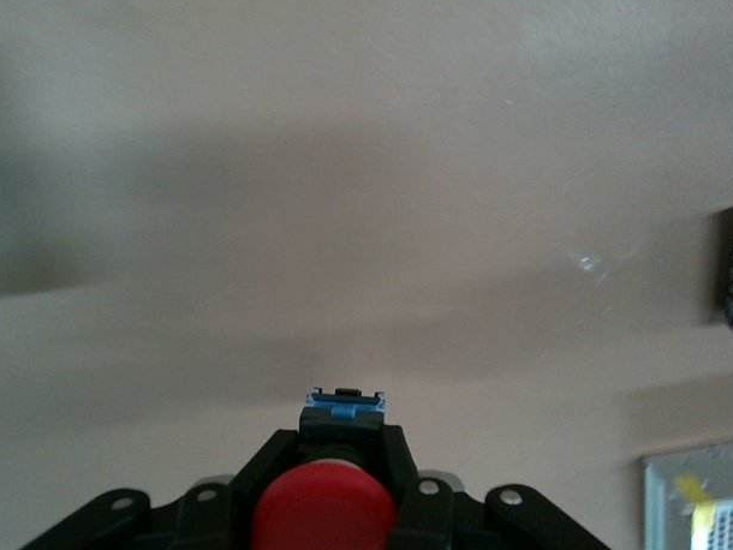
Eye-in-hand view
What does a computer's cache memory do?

Cache memory keeps frequently used data close to the processor so it can be fetched more quickly than from main memory.

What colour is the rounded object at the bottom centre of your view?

The rounded object at the bottom centre is red.

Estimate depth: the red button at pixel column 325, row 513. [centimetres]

approximately 10.8 cm

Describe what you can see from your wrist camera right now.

I see a mostly bare, smooth surface with soft shadows across it. At the bottom, black gripper parts with metal screws surround a rounded red object, with a small blue and black piece just above it. Part of a metallic item with a yellow and white patch shows in the lower right corner, and something dark is at the right edge.

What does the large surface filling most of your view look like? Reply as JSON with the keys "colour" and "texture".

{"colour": "greyish beige", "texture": "smooth"}

